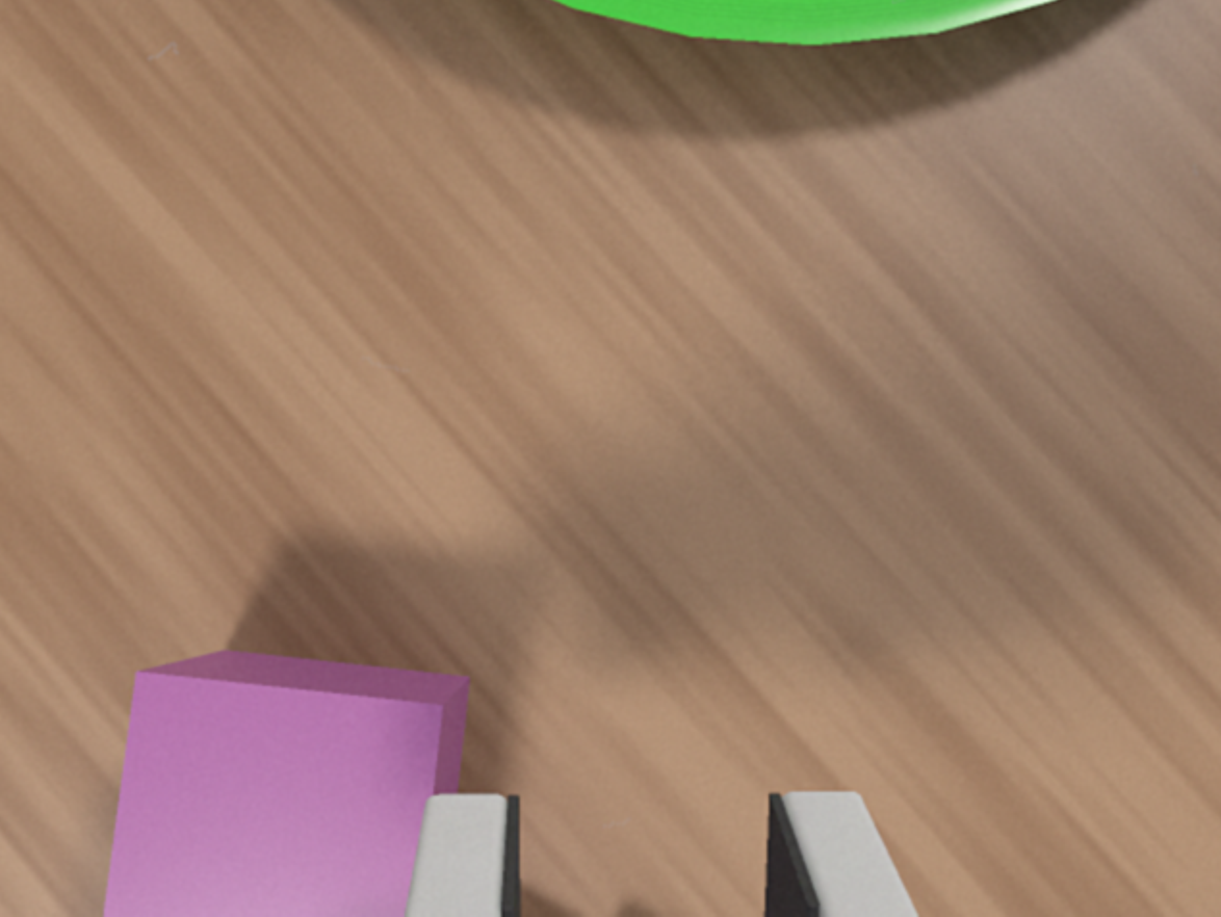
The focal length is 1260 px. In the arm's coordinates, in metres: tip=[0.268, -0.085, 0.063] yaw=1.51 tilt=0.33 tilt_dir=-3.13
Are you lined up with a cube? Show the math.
Cube: pixel (280, 786)
Spot straight below the gripper: (623, 786)
Error right in the image ≈ -0.047 m
Error up in the image ≈ 0.007 m
Image right, in the arm's axes = (cos(yaw), sin(yaw)) = (cos(1.51), sin(1.51)) = (0.061, 0.998)
Image up, in the arm's axes = (-sin(yaw), cos(yaw)) = (-0.998, 0.061)
Move = error right × image right + error up × image up = -0.047 × (0.061, 0.998) + 0.007 × (-0.998, 0.061) = (-0.010, -0.046) m
Goal = tip + move = (0.268, -0.085) + (-0.010, -0.046) = (0.258, -0.131) m
Distance to move = √((-0.010)² + (-0.046)²) = 0.047 m
Lined up (within 0.02 m)? 0.047 ≥ 0.02, so no
